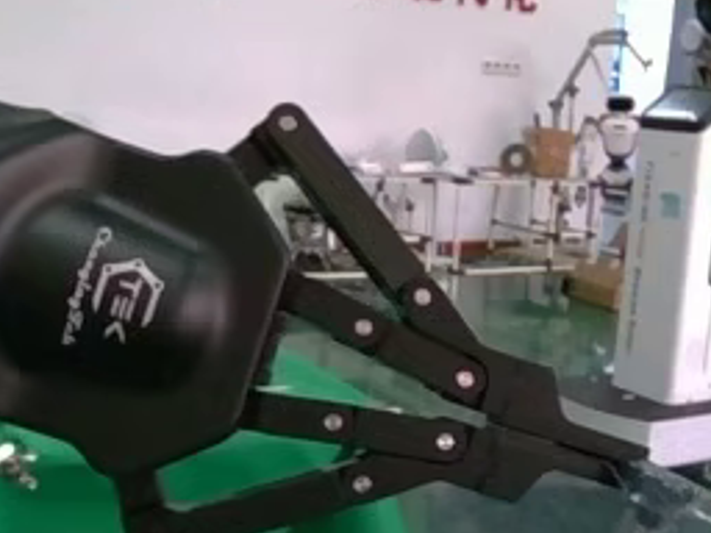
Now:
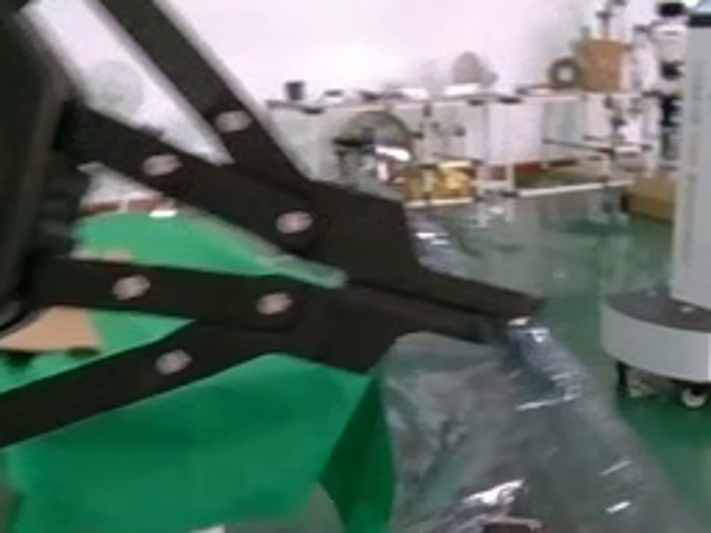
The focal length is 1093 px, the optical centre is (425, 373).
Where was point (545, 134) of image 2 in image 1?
[493, 215]
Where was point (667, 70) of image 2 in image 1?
[614, 163]
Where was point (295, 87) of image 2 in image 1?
hidden
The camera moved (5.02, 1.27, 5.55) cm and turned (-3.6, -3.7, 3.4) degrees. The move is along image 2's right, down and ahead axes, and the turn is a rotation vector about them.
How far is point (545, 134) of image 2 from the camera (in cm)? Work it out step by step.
In image 1: (493, 215)
Lens distortion: small
With the camera's turn undone = (493, 215) rotated by (3.6, 3.7, -3.4) degrees = (554, 137)
Parallax in x = 554 - 545 = 9 px, too small to triangulate
Estimated depth ≈ 675.4 cm
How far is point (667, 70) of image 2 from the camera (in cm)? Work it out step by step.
In image 1: (614, 163)
Lens distortion: small
With the camera's turn undone = (614, 163) rotated by (3.6, 3.7, -3.4) degrees = (676, 74)
Parallax in x = 676 - 667 = 9 px, too small to triangulate
Estimated depth ≈ 644.3 cm
